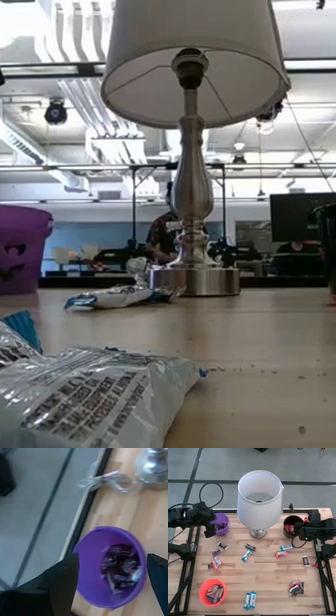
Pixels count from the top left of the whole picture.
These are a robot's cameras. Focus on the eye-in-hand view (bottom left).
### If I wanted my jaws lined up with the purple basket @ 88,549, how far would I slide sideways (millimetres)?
left 36

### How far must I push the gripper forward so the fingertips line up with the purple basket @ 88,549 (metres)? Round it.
0.21

